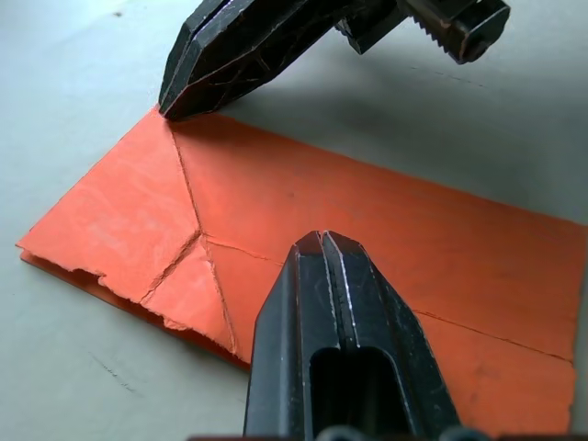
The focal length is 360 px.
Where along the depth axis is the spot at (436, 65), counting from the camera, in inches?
It's 6.0 in away.
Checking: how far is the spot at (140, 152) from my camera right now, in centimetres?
Estimated at 11.9 cm.
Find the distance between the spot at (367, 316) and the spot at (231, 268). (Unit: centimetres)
Somewhere around 4.6 cm.
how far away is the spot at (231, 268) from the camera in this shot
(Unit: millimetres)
98 mm.
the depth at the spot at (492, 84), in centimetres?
It's about 14.5 cm away.
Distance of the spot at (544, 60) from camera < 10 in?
Yes
